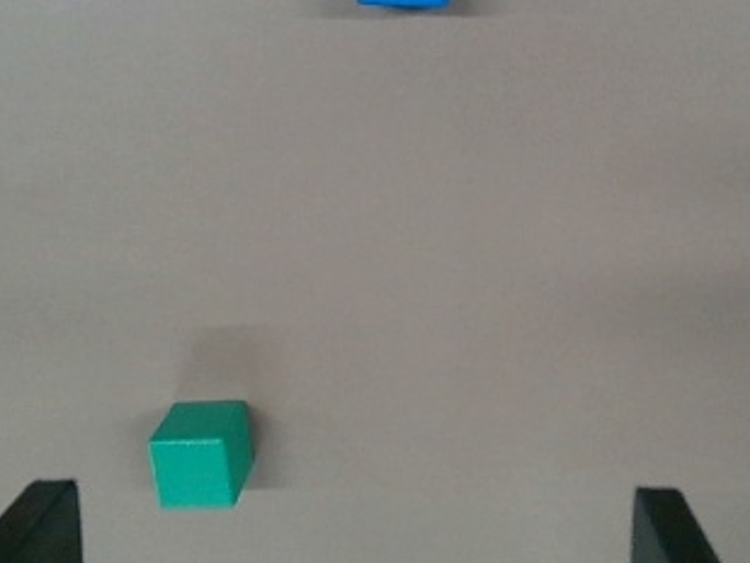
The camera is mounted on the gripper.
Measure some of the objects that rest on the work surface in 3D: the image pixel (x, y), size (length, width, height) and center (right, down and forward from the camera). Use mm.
1. green cube: [202, 450], [52, 50, 50], [-108, 108, 628] mm

